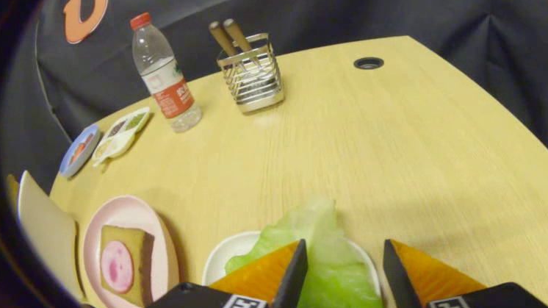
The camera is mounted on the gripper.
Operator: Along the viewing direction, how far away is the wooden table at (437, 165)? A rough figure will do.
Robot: ~0.19 m
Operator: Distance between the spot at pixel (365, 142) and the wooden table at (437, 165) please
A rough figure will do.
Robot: ~0.09 m
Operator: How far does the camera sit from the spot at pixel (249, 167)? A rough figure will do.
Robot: ~0.29 m
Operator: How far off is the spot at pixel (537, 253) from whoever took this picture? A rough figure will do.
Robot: ~0.08 m
